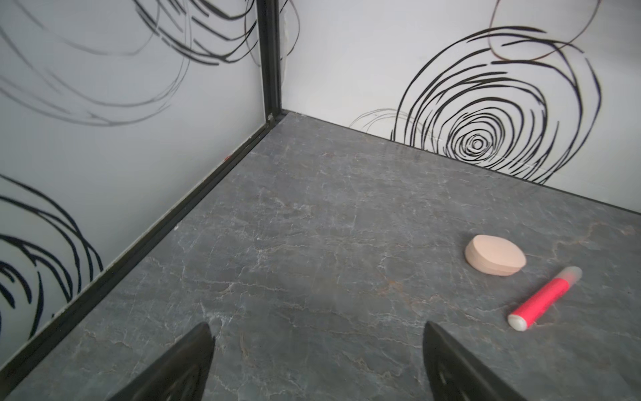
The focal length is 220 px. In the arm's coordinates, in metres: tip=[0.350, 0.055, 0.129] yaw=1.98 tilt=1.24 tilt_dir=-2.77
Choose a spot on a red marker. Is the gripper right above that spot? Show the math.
Red marker: pixel (524, 316)
Going straight down, the gripper lands at: (301, 380)
Offset right in the image ≈ 0.222 m
Offset up in the image ≈ 0.050 m
Image right, in the arm's axes = (cos(yaw), sin(yaw)) = (cos(1.98), sin(1.98)) = (-0.398, 0.917)
Image up, in the arm's axes = (-sin(yaw), cos(yaw)) = (-0.917, -0.398)
Move = offset right × image right + offset up × image up = 0.222 × (-0.398, 0.917) + 0.050 × (-0.917, -0.398) = (-0.134, 0.184) m
New position = tip + move = (0.350, 0.055) + (-0.134, 0.184) = (0.216, 0.239) m
Length of the move = √((-0.134)² + 0.184²) = 0.228 m
Lined up (within 0.02 m)? 0.228 ≥ 0.02, so no
